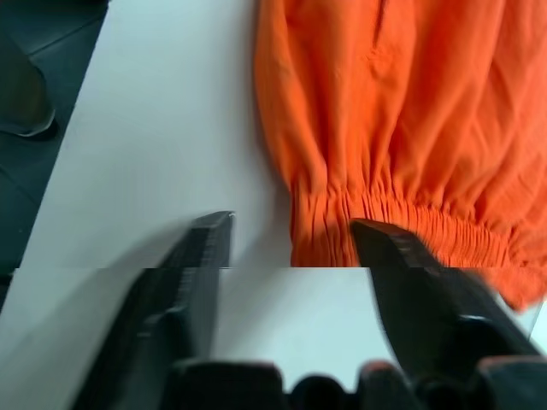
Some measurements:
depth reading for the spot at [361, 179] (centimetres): 12.0
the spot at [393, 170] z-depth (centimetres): 12.6
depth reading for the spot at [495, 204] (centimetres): 14.4
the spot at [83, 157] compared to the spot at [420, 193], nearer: spot at [83, 157]
